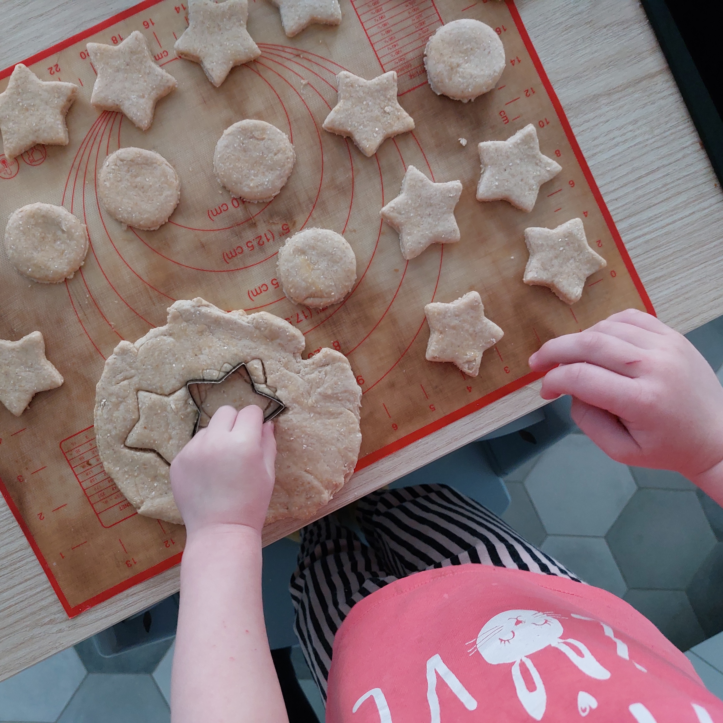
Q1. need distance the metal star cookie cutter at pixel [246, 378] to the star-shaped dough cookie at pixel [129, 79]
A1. 19.6 cm

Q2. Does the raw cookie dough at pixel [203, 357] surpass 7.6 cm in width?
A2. yes

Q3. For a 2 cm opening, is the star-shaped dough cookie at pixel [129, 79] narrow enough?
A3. no

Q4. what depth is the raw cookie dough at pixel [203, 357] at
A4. 42.0 cm

